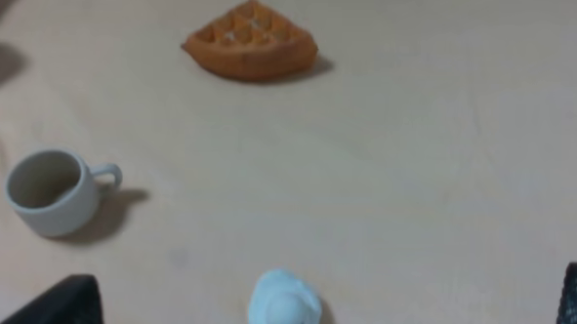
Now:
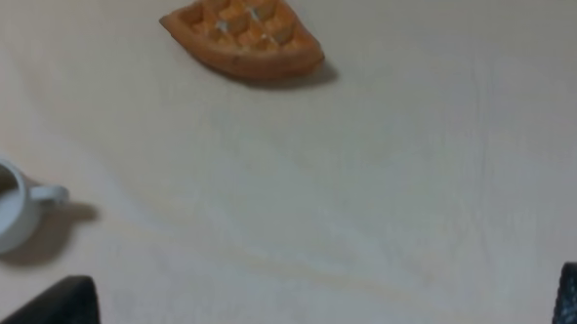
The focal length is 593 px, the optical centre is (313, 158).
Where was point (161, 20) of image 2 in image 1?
[182, 46]
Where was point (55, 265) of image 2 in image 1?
[115, 238]
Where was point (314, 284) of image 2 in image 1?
[344, 219]
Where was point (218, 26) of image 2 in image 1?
[227, 36]
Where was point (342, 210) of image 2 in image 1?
[357, 160]
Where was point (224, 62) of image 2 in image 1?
[236, 63]
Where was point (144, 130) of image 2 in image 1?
[179, 129]
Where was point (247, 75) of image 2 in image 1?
[257, 72]
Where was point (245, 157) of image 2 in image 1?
[266, 135]
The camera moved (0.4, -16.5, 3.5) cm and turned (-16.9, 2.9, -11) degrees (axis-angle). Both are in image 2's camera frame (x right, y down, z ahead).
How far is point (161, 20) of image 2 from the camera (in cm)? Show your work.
Match in image 1: (182, 46)
Lens distortion: small
Without the rotation = (182, 46) rotated by (16.9, -2.9, 11) degrees = (178, -184)
Shift in y = -184 - 20 = -204 px
Pixels from centre = -184 - 158 = -342 px
Depth = (focal length × move down - pixels from centre × move ahead) / shift = (593 × (-16.5) - (-342) × 3.5) / (-204) = (-9784.5 - (-1197)) / (-204) = -8587.5 / (-204) = 42.1 cm
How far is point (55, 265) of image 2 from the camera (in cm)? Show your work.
Match in image 1: (115, 238)
Lens distortion: small
Without the rotation = (115, 238) rotated by (16.9, -2.9, 11) degrees = (83, 19)
Shift in y = 19 - 265 = -246 px
Pixels from centre = 19 - 158 = -139 px
Depth = (focal length × move down - pixels from centre × move ahead) / shift = (593 × (-16.5) - (-139) × 3.5) / (-246) = (-9784.5 - (-486.5)) / (-246) = -9298 / (-246) = 37.8 cm
